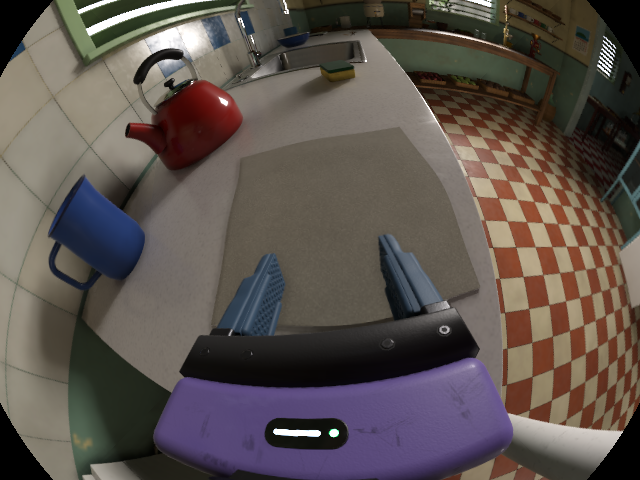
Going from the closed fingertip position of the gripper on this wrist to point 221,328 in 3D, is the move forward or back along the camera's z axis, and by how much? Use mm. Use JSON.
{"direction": "back", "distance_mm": 68}

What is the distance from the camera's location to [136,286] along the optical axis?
21.8cm

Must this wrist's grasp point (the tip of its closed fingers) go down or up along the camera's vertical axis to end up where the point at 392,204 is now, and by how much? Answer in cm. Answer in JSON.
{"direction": "up", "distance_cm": 5.0}

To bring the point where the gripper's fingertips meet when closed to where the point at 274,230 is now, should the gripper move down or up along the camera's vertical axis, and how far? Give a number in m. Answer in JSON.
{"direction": "up", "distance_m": 0.025}

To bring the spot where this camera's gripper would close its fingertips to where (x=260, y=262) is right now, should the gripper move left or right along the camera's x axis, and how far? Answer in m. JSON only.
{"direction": "left", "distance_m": 0.046}

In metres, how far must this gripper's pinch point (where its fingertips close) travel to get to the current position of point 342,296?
0.035

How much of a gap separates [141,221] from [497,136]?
2.638m

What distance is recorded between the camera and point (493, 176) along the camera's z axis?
49.78 inches

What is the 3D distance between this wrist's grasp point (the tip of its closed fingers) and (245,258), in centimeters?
9.4

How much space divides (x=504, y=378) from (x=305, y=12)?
11.866ft

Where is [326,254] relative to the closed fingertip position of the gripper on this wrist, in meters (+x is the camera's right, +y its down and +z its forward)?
(-0.001, -0.003, 0.037)

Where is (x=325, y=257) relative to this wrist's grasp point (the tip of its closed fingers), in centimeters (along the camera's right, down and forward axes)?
(-0.2, 0.0, 3.5)

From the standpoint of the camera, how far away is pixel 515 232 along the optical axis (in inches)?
39.99

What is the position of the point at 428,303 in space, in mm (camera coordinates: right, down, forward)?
(43, 25, 76)

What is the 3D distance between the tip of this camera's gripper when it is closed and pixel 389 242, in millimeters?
46

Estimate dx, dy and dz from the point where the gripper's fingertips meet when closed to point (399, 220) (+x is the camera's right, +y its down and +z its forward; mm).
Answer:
(68, -34, 40)

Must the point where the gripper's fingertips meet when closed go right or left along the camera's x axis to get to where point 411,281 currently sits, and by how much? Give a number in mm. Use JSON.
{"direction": "right", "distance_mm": 35}

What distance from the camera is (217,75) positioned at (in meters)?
0.576

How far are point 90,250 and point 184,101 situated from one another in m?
0.272

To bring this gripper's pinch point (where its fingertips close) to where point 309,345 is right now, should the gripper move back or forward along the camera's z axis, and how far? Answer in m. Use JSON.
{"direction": "back", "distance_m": 0.093}
